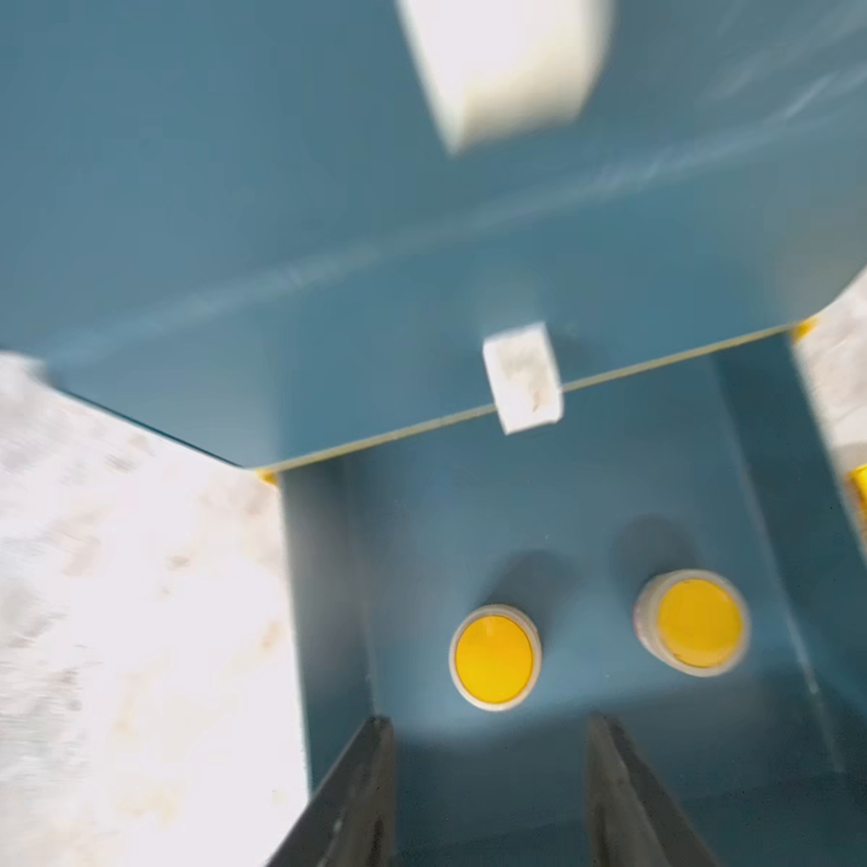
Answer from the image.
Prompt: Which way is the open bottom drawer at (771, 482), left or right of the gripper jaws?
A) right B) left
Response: A

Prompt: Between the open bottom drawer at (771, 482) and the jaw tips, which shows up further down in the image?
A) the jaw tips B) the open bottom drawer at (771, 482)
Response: A

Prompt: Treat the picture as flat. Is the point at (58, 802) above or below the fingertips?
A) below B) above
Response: A

